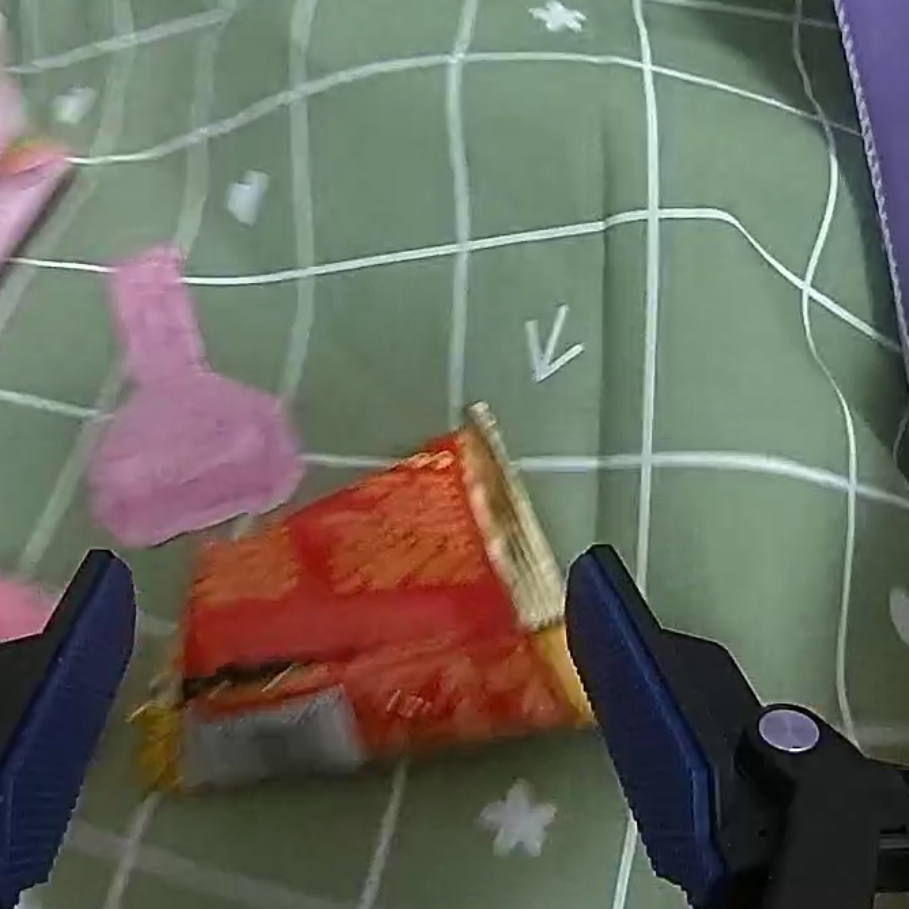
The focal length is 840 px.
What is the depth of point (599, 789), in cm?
13.2
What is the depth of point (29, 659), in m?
0.085
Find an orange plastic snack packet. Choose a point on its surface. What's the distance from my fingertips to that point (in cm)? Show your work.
Where the fingertips would meet: at (354, 586), depth ~ 12.9 cm
Orange plastic snack packet: at (381, 621), depth ~ 13.4 cm
Forward = object depth - fingertip depth = 13.4 - 12.9 = 0.5 cm
Right of the fingertips ~ 0.5 cm
Down from the fingertips ~ 0.7 cm
Straight-line distance = sqrt(forward**2 + right**2 + down**2) = sqrt(0.5**2 + 0.5**2 + 0.7**2) = 1.0 cm
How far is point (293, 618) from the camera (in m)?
0.134
